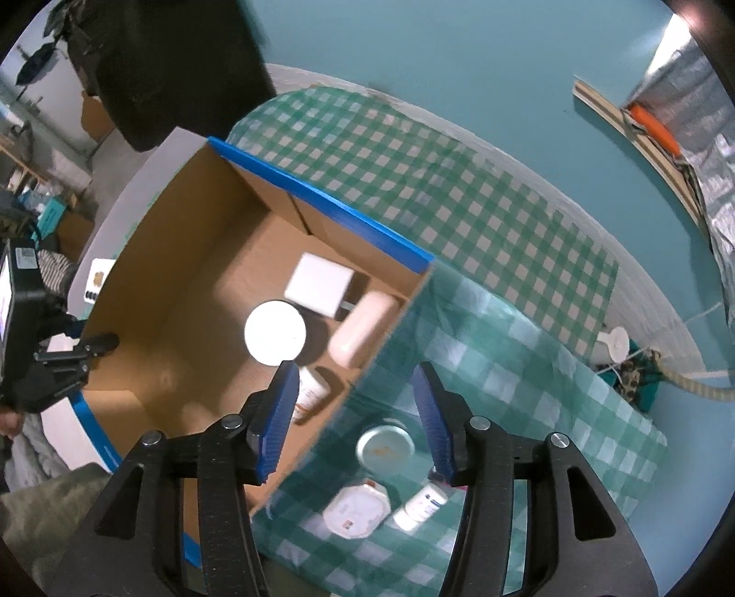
Estimate depth: the small white bottle @ 421,503. Use inches. Answer in a sentence.
The estimated depth of the small white bottle @ 421,503 from the camera is 8.0 in.
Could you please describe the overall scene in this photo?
A two-fingered gripper is held above a table covered with checked cloths, with an open container holding several pale items on the left. A few more small items lie on the cloth between and near the gripper's fingers. Behind the table is a blue surface, and a cluttered floor area is visible at the upper left.
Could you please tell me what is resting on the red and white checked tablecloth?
The checked tablecloth is actually green and white, and a few small containers are resting on it.
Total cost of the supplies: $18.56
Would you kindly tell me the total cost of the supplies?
It is $18.56.
Give me the direct distance from the point @ 385,449 to the spot at pixel 345,75. Use inches. Answer in a sentence.
The actual distance between the point @ 385,449 and the spot at pixel 345,75 is close to 37.6 in.
What's the distance from my viewpoint to the white octagonal tub @ 356,508? Use inches. Answer in a sentence.
From the viewpoint of this photo, the white octagonal tub @ 356,508 is 8.2 in away.
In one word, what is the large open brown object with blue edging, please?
Box
